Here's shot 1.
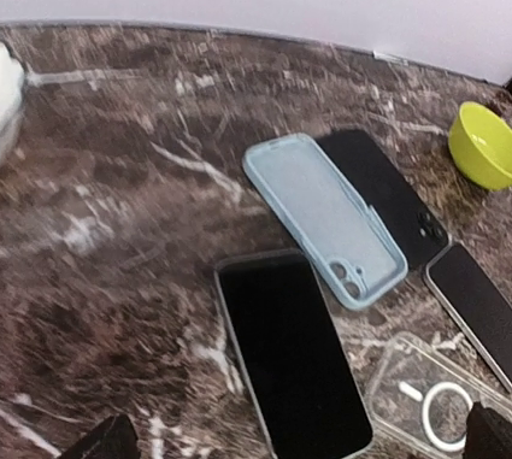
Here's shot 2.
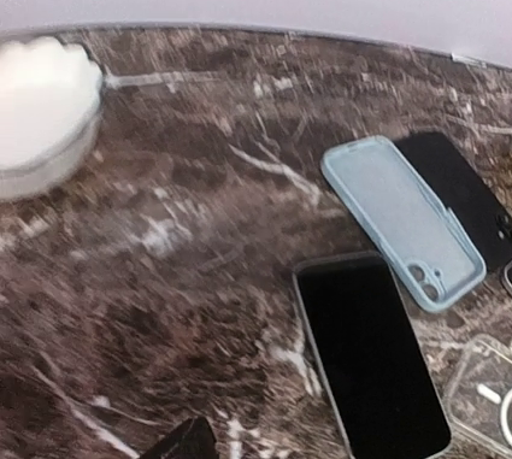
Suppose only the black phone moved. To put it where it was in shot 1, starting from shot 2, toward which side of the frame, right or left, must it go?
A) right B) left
B) left
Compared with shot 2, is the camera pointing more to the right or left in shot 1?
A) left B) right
B) right
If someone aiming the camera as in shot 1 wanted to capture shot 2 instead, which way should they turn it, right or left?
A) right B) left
B) left
